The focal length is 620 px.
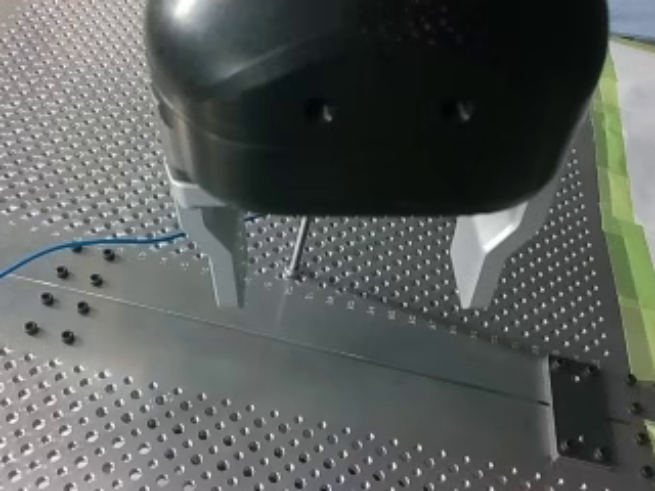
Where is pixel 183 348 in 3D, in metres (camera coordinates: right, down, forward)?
(-0.122, 0.087, 0.517)

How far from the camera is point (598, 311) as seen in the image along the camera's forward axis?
63.9 cm

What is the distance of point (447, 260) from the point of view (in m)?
0.640

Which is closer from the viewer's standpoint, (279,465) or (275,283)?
(279,465)

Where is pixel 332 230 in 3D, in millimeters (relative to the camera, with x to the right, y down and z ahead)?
(5, -16, 639)

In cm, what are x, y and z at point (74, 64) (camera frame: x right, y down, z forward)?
(-29.4, -21.0, 72.2)

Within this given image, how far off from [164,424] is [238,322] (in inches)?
4.38

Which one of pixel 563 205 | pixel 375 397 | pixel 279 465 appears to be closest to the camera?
pixel 279 465

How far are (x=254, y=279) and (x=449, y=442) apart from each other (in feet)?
0.732

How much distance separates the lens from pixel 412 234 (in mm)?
656

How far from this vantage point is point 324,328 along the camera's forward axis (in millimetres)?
559

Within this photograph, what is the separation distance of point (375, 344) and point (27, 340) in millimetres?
293

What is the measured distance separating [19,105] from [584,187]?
0.650 meters

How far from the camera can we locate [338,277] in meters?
0.600

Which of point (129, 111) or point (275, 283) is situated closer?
point (275, 283)

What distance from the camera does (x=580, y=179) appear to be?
2.531 feet

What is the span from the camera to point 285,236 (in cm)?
62.1

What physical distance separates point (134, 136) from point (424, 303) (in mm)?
354

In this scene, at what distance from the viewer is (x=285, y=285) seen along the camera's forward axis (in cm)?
58.1

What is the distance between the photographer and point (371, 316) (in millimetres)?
579

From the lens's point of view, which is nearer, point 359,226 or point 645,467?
point 645,467

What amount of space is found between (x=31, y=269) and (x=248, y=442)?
24.5 cm

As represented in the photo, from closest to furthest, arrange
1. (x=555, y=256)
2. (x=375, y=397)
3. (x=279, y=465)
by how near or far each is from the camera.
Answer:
(x=279, y=465) < (x=375, y=397) < (x=555, y=256)
